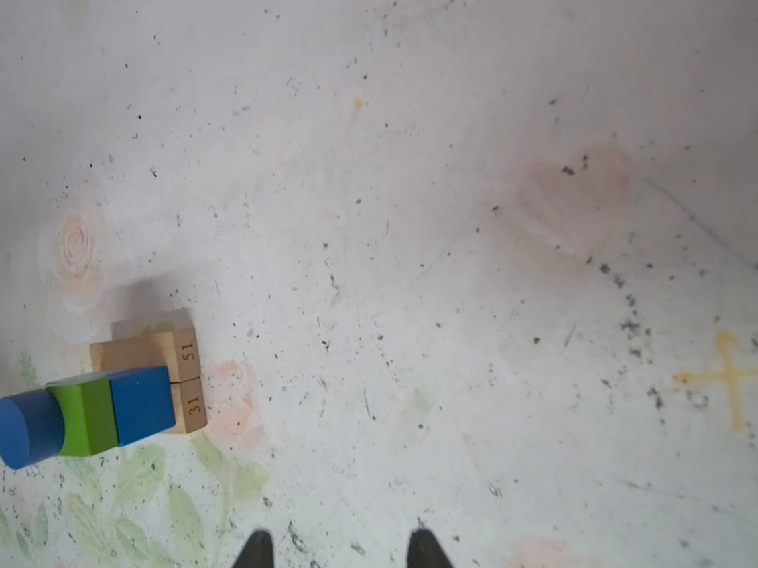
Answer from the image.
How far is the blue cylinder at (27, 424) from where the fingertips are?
16.2 centimeters
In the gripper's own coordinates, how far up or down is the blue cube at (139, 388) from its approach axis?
4.6 centimeters down
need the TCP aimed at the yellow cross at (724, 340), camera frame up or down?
up
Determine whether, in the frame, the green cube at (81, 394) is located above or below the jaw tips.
above
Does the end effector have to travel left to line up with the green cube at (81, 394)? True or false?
true
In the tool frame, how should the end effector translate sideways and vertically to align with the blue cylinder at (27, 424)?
12.9 centimeters to the left; 4.2 centimeters down
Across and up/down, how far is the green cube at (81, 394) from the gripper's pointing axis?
11.0 centimeters to the left; 3.5 centimeters down
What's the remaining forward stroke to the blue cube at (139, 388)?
11.6 centimeters
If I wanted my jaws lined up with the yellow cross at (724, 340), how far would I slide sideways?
11.2 centimeters to the right
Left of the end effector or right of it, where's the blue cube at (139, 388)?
left
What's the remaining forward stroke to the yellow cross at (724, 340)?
4.8 centimeters
